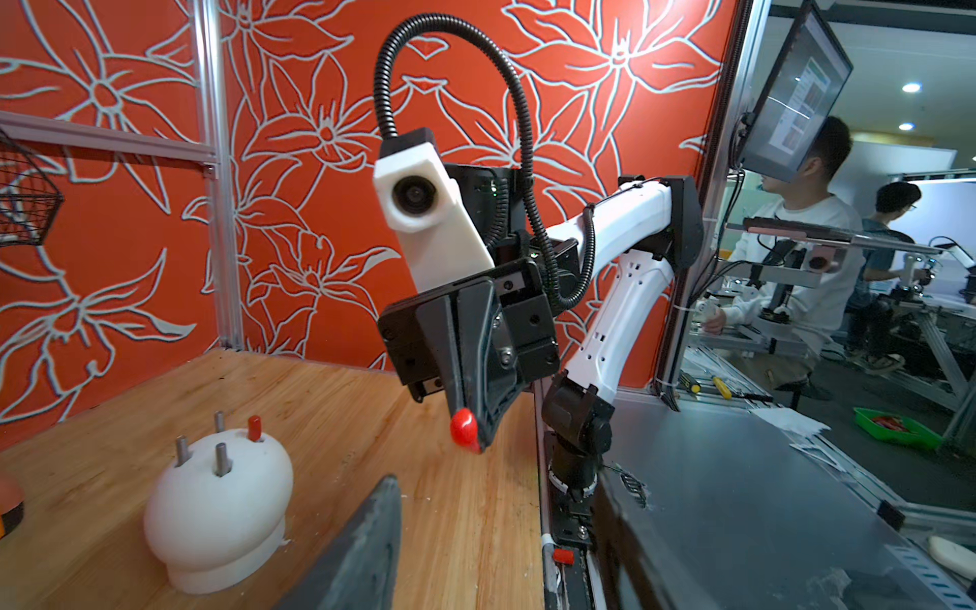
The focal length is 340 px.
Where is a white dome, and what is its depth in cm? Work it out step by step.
Pixel: (211, 517)
Endpoints: (178, 438), (260, 567)
Apparent size = sqrt((260 - 178)^2 + (567 - 438)^2) = 153 px
True size: about 14.8 cm
Depth = focal length * true size / apparent size = 340 * 14.8 / 153 = 32.9 cm
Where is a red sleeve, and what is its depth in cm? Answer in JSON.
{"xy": [254, 427], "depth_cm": 35.2}
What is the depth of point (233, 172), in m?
0.764
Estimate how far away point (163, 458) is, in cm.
46.4
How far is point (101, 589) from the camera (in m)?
0.317
